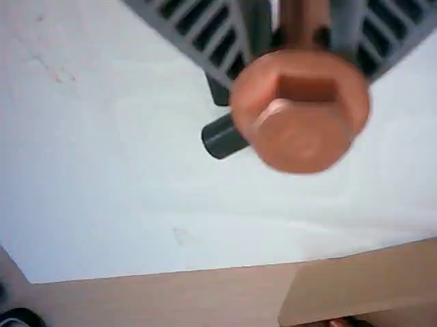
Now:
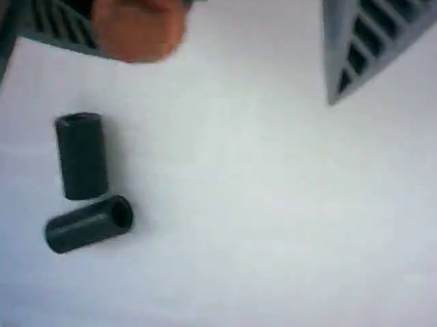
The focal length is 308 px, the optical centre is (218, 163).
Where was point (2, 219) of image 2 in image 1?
out of view
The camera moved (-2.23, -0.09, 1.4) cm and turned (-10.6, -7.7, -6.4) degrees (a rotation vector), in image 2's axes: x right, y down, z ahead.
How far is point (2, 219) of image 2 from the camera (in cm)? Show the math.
Same point in image 1: out of view, so can't triangulate
Depth ≈ 22.2 cm
